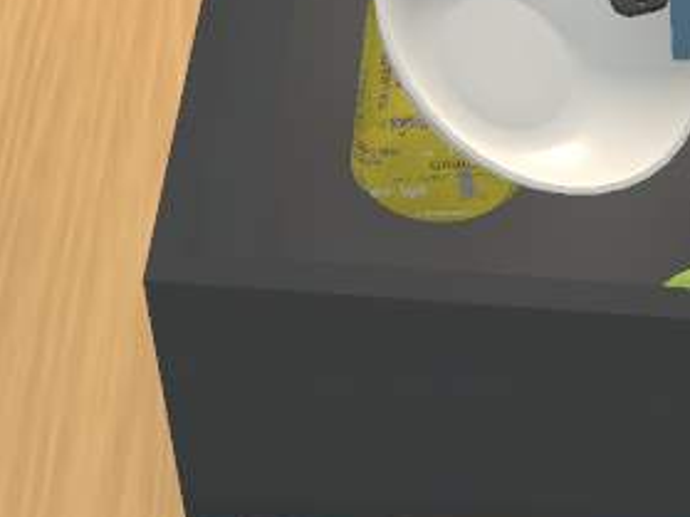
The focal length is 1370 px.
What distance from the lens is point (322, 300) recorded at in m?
0.407

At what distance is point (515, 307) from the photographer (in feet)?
1.321

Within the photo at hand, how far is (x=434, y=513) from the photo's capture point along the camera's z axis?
1.727 ft

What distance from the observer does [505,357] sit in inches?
16.80
